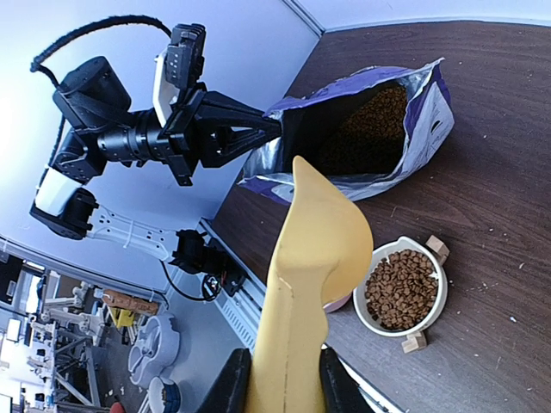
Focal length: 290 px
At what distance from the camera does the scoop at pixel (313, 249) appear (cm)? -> 11.6 centimetres.
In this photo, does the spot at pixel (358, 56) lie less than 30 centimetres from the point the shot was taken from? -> No.
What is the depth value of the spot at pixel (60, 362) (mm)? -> 2791 millimetres.
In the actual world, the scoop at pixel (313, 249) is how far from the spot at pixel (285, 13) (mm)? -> 916 millimetres.
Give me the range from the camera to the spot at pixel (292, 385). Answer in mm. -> 69 millimetres.
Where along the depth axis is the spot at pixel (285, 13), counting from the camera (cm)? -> 78.8 centimetres.
